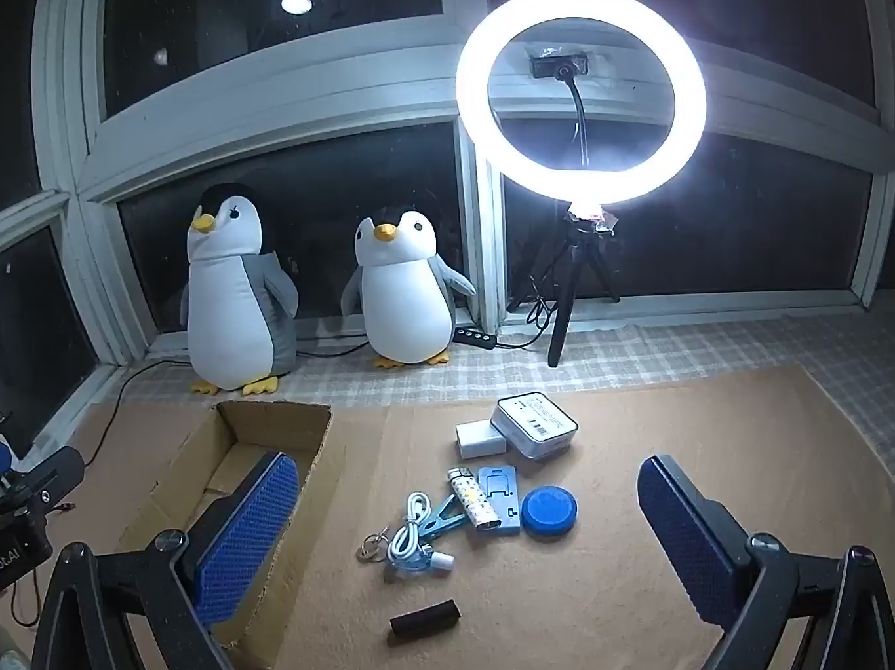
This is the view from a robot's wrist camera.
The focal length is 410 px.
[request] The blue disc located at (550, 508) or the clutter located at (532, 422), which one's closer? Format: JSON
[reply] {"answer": "blue disc"}
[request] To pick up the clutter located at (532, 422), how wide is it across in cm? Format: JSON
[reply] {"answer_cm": 8.2}
